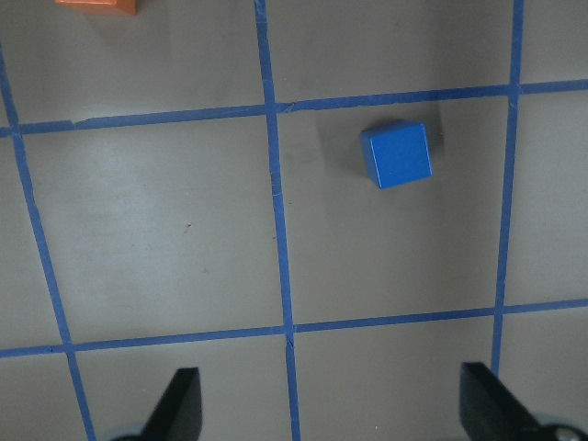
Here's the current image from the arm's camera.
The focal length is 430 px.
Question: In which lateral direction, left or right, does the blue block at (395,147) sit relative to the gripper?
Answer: right

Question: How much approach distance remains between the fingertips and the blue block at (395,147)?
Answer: 9.0 inches

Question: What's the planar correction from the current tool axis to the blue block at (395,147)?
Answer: 3.0 inches to the right; 3.8 inches up

